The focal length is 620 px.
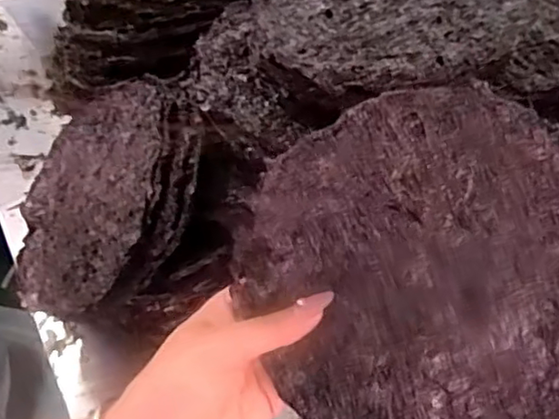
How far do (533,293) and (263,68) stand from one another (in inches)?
9.77

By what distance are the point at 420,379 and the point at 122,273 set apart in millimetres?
225

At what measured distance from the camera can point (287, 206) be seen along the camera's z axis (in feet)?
1.095

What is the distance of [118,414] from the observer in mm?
305

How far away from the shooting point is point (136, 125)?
1.613 feet

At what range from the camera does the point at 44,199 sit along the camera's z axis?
55.8 cm

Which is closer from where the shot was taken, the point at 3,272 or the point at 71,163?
the point at 71,163

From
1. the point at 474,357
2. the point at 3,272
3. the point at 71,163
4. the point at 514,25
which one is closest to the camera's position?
the point at 474,357

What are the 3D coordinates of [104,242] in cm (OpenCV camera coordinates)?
(-12.7, 2.4, 46.3)

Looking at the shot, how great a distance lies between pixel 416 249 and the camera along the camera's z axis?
316mm

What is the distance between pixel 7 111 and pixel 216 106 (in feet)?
1.486

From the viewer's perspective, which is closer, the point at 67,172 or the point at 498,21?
the point at 498,21

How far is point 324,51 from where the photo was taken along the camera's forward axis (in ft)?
1.301

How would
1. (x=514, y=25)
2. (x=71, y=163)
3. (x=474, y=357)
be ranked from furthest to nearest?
(x=71, y=163) → (x=514, y=25) → (x=474, y=357)

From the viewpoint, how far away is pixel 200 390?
0.300 m

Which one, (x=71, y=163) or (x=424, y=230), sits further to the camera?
(x=71, y=163)

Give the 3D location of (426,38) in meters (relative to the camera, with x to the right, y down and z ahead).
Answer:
(0.095, -0.110, 0.392)

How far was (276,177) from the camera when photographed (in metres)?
0.334

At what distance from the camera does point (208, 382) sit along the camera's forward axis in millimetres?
300

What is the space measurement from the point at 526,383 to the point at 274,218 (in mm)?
156

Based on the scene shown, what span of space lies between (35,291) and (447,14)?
381 mm

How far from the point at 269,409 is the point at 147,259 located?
148mm

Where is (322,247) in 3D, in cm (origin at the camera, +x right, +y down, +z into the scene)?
(2.4, 2.0, 33.1)
